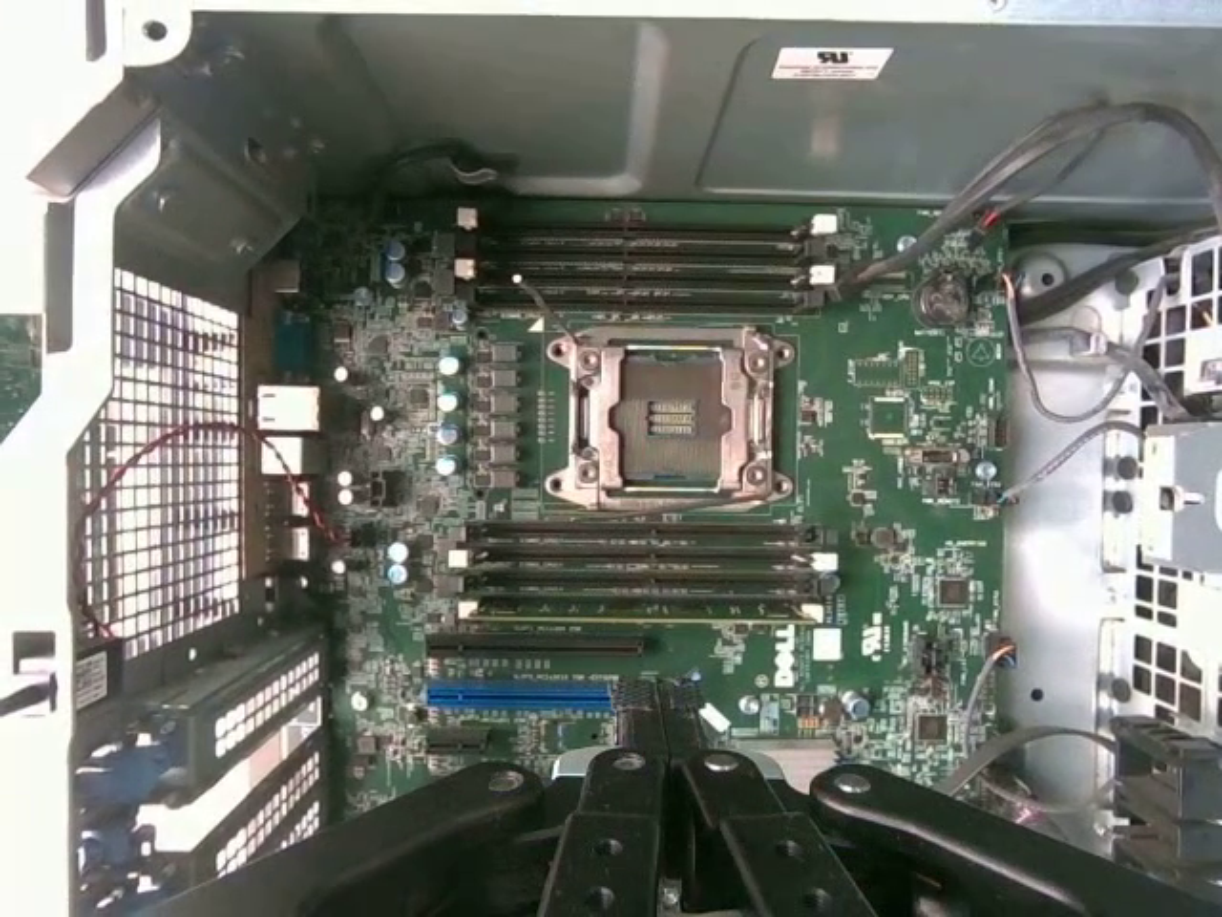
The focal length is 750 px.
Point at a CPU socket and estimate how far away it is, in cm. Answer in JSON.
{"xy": [669, 402], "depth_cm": 31.5}
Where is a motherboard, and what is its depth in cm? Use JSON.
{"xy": [634, 447], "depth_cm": 31.4}
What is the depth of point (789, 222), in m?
0.314
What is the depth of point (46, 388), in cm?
17.8
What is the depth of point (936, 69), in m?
0.211
